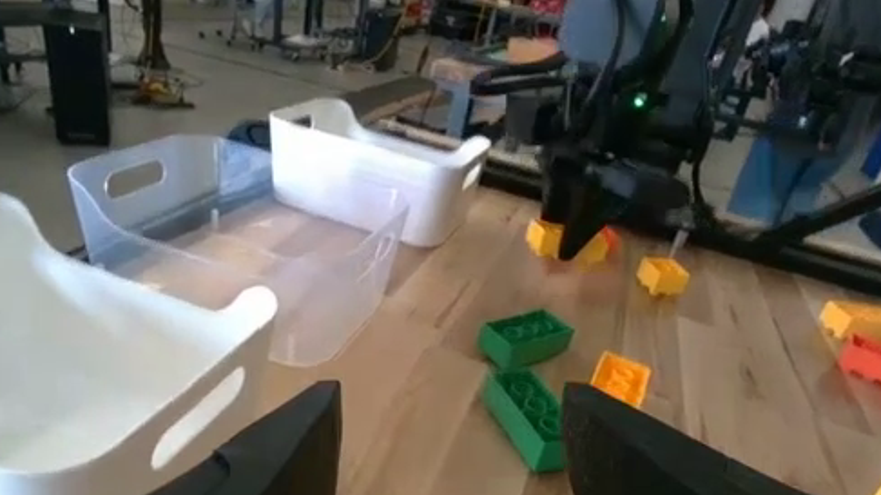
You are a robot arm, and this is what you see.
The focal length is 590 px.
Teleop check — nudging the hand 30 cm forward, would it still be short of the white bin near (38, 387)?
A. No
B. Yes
A

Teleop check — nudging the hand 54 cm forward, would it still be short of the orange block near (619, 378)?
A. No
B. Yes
A

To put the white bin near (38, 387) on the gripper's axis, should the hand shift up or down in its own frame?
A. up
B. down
B

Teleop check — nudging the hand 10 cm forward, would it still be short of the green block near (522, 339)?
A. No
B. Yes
B

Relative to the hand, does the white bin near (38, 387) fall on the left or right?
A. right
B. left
B

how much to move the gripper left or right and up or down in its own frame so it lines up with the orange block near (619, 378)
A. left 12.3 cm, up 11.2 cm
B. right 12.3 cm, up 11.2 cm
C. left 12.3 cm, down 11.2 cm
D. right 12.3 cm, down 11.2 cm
D

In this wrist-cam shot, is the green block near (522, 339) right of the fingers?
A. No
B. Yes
B

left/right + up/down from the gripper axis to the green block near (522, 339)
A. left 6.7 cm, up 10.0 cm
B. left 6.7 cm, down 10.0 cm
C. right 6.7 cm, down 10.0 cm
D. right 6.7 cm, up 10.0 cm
C

